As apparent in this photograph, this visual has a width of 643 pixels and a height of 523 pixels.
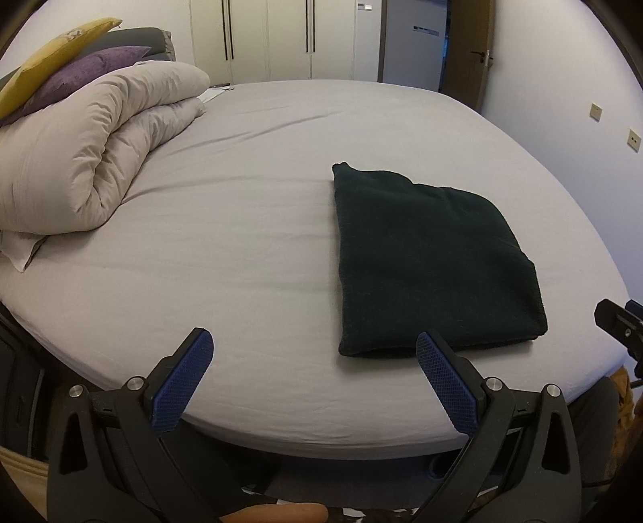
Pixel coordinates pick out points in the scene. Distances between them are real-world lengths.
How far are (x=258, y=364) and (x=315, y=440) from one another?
0.235ft

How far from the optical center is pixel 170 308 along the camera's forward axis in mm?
206

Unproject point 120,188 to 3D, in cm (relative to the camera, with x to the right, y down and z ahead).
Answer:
(-39.1, -15.1, 35.4)

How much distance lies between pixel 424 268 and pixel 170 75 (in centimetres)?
82.3

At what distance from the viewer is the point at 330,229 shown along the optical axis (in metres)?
0.282

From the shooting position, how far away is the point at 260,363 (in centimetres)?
17.5

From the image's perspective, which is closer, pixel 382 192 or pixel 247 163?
pixel 382 192

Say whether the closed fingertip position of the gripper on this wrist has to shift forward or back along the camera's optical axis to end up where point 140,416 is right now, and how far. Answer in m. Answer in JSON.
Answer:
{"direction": "back", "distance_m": 0.083}

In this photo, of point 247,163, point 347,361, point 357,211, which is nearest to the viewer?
point 347,361

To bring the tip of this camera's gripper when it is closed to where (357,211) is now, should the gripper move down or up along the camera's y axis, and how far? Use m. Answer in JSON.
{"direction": "up", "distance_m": 0.094}

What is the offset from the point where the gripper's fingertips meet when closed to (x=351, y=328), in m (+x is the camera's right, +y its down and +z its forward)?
(0.023, 0.008, 0.033)

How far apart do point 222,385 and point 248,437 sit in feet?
0.145

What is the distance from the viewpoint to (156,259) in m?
0.253

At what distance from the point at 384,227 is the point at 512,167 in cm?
47.5

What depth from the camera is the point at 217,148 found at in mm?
494

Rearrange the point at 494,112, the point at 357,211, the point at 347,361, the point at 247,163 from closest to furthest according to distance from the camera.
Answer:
the point at 347,361, the point at 357,211, the point at 247,163, the point at 494,112

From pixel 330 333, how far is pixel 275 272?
83mm

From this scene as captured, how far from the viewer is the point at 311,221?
0.291 metres

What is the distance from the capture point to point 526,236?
0.264 metres

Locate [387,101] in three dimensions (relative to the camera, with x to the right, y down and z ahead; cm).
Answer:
(26.7, -63.5, 78.4)

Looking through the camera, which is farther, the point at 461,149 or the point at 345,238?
the point at 461,149

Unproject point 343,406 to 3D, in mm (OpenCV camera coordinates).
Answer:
(17, 99, 153)

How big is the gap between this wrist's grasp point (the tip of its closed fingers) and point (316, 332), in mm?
67

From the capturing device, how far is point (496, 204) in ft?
1.041

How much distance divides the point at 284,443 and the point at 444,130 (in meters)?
0.765

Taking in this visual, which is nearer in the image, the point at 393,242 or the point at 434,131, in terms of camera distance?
the point at 393,242

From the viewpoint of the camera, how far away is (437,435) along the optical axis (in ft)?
0.434
